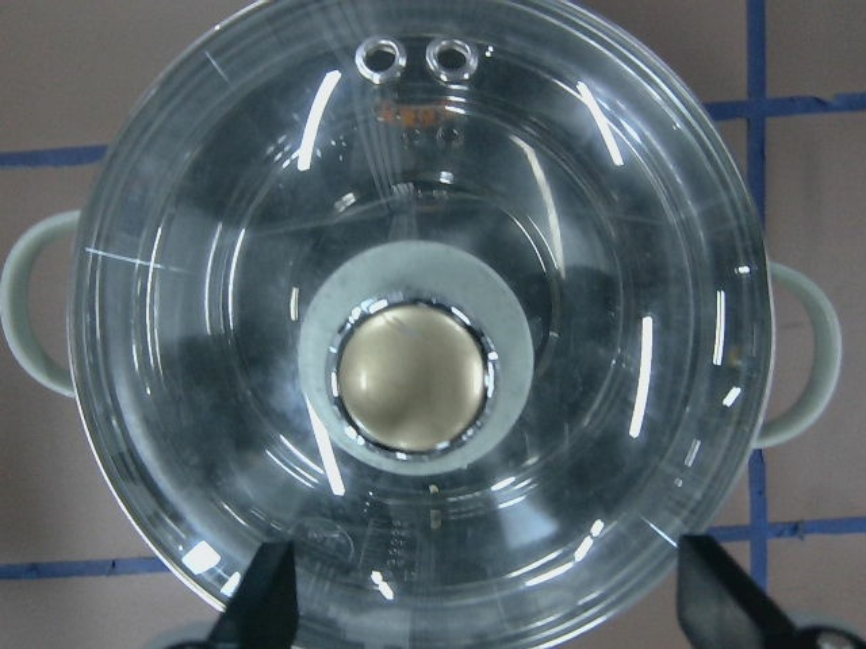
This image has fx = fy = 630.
[request] If I'm looking through this camera, how far away is the knob? Round it. Say it as you would aloud.
[reply] sixteen centimetres
[request] how wide is the knob, more than 6 centimetres?
[reply] no
